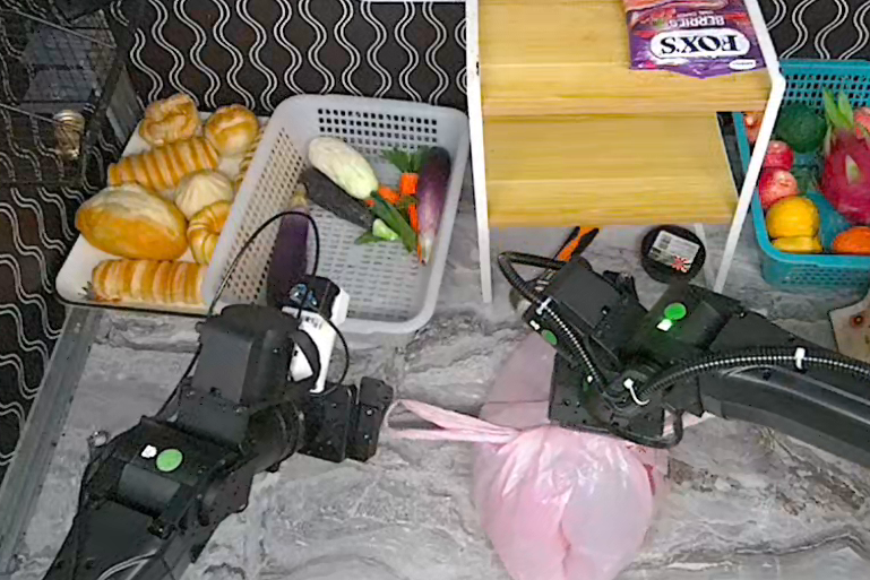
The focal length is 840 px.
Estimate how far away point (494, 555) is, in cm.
82.9
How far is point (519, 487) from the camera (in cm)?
77.8
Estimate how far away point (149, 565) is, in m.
0.493
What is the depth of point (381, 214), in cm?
108.3
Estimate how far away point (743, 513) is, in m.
0.882
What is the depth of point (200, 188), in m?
1.096
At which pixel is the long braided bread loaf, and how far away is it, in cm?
(145, 283), 103.2 cm
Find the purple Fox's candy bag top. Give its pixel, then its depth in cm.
(699, 27), 81.7 cm
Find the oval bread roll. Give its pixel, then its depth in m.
(121, 221), 1.056 m
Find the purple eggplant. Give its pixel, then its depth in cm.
(433, 184), 107.7 cm
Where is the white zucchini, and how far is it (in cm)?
(341, 163), 109.3 cm
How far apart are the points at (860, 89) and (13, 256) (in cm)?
110.9
